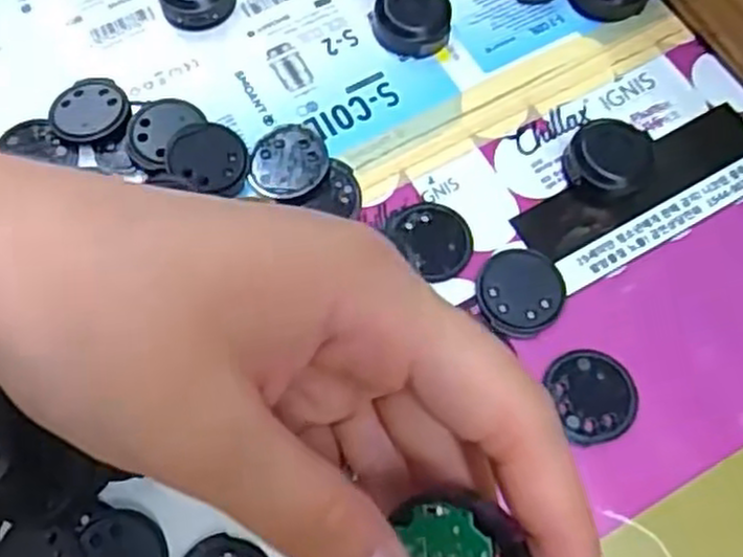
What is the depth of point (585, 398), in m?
0.25
